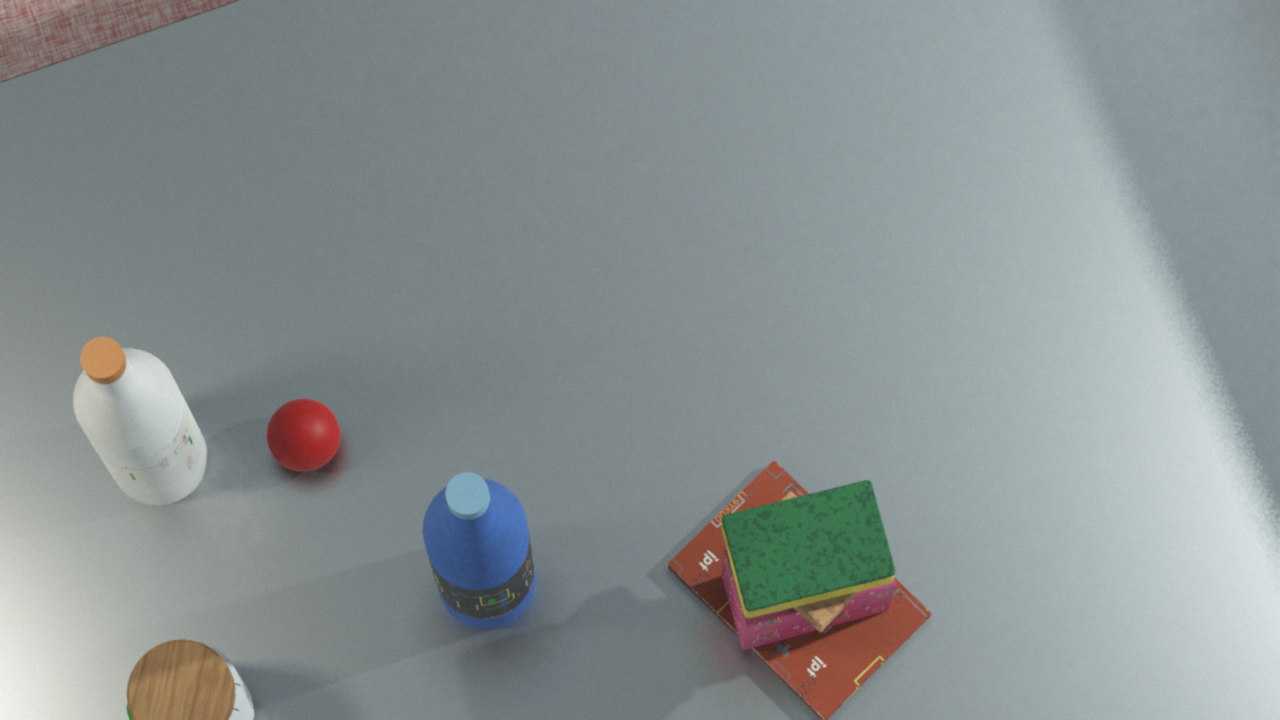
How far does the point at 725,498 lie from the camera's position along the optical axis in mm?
2774

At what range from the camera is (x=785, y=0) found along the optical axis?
2.881 metres

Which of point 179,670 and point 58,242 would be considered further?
point 58,242

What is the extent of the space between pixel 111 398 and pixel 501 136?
0.458 m

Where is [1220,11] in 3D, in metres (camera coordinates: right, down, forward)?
(0.469, -0.281, 2.878)

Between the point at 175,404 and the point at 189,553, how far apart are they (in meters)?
0.201

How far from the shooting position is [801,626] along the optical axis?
2.696 metres

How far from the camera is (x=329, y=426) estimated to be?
2.742 m

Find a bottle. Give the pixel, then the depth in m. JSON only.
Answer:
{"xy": [139, 423], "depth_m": 2.576}

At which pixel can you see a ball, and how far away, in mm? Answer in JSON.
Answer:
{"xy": [303, 435], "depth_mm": 2731}

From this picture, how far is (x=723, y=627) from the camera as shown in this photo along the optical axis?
9.015ft

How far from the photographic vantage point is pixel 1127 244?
2827mm

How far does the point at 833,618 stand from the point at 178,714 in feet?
1.597

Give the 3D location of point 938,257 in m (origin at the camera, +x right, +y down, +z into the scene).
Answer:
(0.236, -0.081, 2.824)

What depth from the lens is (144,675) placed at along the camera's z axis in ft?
8.612

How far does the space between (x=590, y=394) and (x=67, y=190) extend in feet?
1.476

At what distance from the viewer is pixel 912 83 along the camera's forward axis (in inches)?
112.69

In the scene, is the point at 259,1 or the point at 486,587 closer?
the point at 486,587
